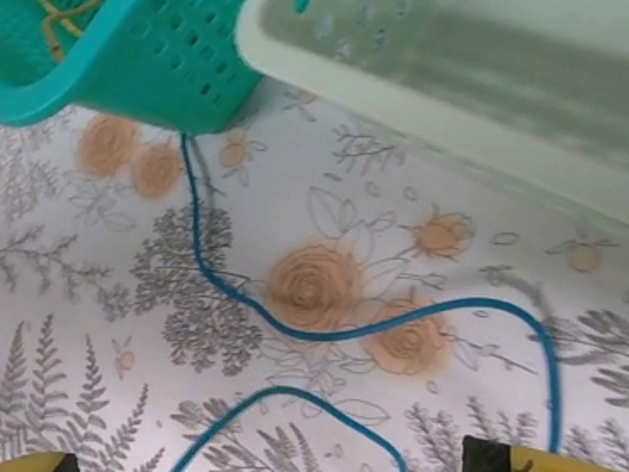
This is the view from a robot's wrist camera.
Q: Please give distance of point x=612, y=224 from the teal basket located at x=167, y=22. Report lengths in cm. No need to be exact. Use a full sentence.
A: The Euclidean distance from point x=612, y=224 to the teal basket located at x=167, y=22 measures 16 cm.
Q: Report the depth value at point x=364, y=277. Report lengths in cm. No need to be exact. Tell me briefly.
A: In camera coordinates, point x=364, y=277 has a depth of 25 cm.
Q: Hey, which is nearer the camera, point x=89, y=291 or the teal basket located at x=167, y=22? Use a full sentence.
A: Between point x=89, y=291 and the teal basket located at x=167, y=22, the one closer to the camera is the teal basket located at x=167, y=22.
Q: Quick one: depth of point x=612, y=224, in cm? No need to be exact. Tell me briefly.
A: Looking through the camera, point x=612, y=224 is about 20 cm away.
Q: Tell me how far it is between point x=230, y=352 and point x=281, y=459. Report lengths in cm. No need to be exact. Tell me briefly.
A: Between point x=230, y=352 and point x=281, y=459, the distance is 5 cm.
